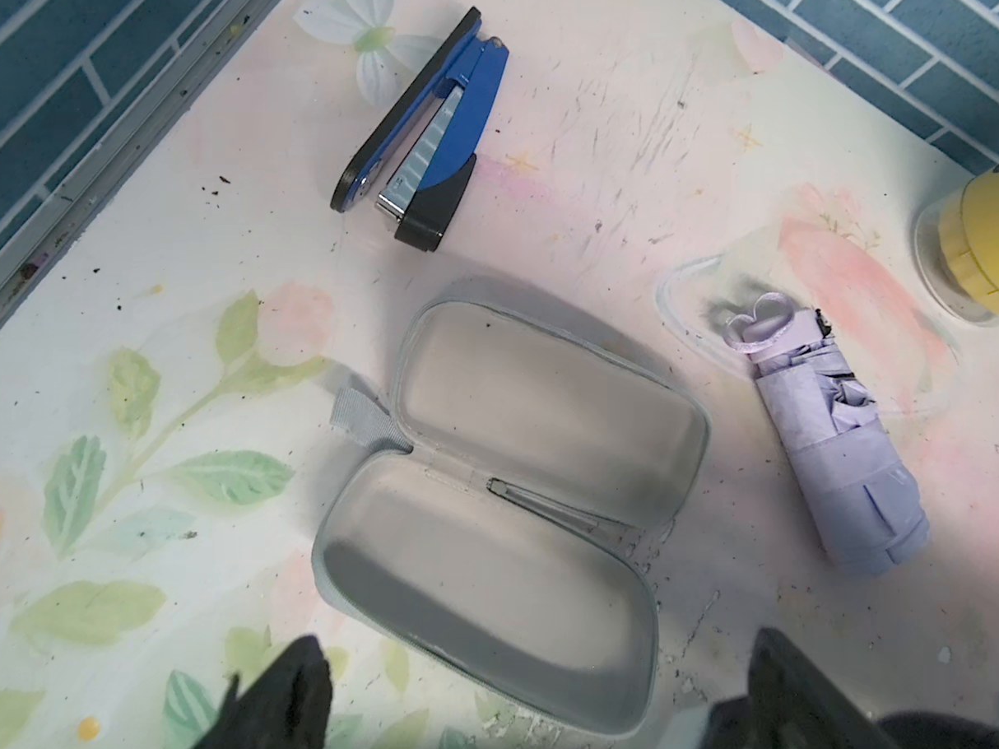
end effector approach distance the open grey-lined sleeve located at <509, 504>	17.0 cm.
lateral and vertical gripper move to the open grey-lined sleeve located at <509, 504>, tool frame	Left: 1.5 cm / down: 13.5 cm.
